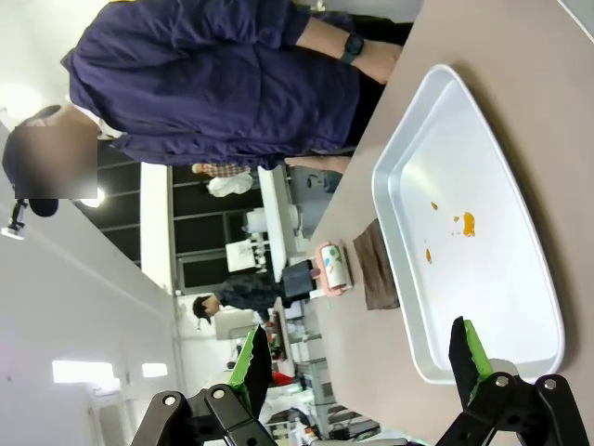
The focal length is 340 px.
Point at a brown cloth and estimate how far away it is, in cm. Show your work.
Location: (369, 248)
Endpoints: (365, 229), (384, 309)
Span in pixels = sqrt((384 - 365)^2 + (309 - 229)^2) = 82 px
Actual span: about 16.1 cm
Depth = focal length * actual span / span in pixels = 340 * 16.1 / 82 = 66.8 cm
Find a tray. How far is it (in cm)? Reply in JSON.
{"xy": [442, 169], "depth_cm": 39.9}
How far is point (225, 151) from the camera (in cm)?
74.8
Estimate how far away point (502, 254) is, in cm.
31.1
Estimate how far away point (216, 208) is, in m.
6.271
